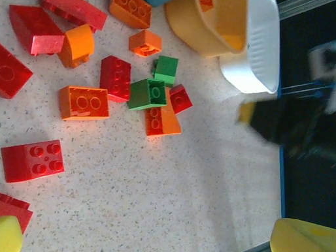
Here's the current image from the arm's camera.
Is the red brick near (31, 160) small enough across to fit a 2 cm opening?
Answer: No
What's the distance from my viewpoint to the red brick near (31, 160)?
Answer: 0.224 m
